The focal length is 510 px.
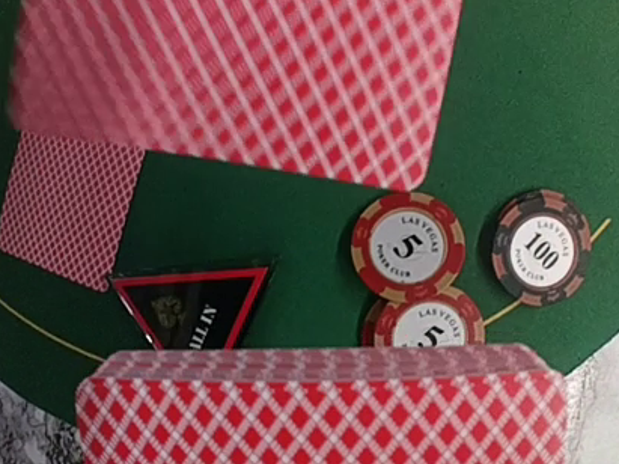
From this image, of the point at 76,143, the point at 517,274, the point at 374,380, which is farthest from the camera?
the point at 76,143

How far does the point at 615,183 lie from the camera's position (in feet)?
0.572

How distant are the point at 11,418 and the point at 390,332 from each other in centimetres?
18.3

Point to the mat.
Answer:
[241, 24]

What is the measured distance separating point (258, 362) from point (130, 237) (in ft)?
0.480

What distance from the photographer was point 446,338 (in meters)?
0.172

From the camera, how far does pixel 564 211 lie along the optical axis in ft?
0.559

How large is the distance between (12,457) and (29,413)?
0.031 m

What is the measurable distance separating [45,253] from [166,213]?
6.0 centimetres

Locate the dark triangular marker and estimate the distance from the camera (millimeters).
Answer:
[192, 303], 181 millimeters

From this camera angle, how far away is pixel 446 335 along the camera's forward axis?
0.172 m

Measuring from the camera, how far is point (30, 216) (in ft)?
0.648

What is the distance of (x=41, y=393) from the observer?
0.200 metres

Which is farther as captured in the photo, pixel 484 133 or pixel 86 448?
pixel 484 133

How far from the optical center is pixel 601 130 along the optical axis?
174mm

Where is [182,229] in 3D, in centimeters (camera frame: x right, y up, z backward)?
(-4.8, 0.1, -19.1)

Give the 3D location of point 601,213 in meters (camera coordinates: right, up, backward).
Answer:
(0.113, 0.009, -0.175)

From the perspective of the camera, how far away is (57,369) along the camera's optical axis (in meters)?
0.198

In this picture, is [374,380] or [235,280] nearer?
[374,380]
